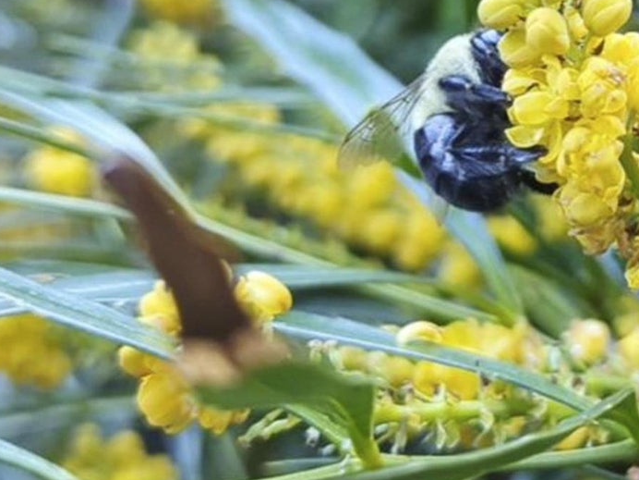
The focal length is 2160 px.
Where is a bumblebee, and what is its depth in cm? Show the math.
Location: (454, 128)
Edge pixels: (415, 81), (512, 198)
Apparent size = √((512 − 415)² + (198 − 81)²) = 152 px
Physical size ≈ 1.3 cm
Depth = focal length × physical size ÷ apparent size = 2160 × 1.3 ÷ 152 = 18.5 cm
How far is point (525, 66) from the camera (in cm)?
15.8
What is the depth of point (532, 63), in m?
0.16
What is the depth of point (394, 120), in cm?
19.9
